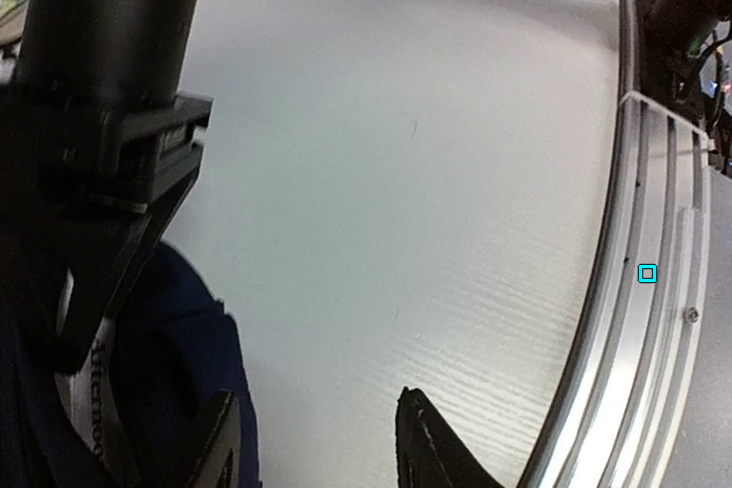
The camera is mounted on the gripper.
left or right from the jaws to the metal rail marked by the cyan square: Right
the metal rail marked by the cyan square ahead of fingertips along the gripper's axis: 12cm
